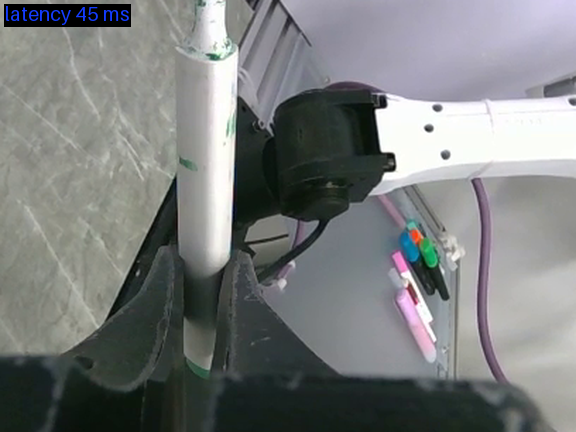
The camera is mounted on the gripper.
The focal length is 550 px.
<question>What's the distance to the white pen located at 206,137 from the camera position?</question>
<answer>~0.109 m</answer>
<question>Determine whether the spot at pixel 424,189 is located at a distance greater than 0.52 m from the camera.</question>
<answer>Yes</answer>
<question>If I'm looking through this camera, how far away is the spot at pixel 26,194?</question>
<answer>~0.326 m</answer>
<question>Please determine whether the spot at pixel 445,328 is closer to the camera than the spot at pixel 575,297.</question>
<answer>Yes</answer>
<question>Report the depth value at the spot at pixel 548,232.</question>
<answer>~0.987 m</answer>
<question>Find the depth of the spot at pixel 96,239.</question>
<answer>~0.364 m</answer>
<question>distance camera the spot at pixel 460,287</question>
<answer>~0.973 m</answer>
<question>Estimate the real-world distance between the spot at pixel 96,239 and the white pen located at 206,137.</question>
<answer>~0.281 m</answer>
